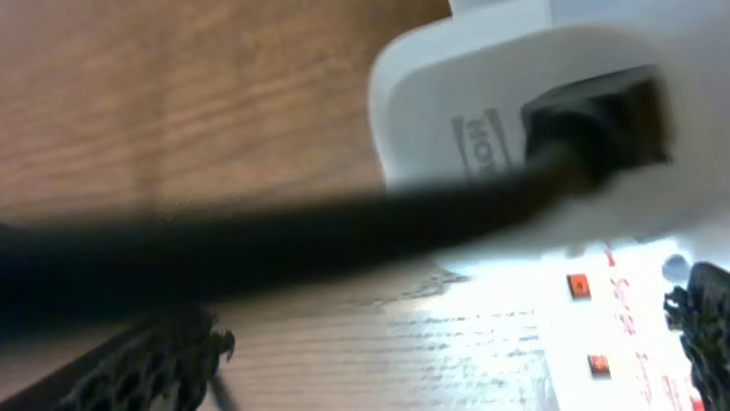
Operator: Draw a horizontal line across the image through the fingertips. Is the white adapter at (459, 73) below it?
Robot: no
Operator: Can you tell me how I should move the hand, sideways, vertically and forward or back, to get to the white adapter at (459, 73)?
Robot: 6 millimetres to the right, then 48 millimetres up, then 8 millimetres forward
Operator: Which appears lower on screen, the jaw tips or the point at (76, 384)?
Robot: the point at (76, 384)
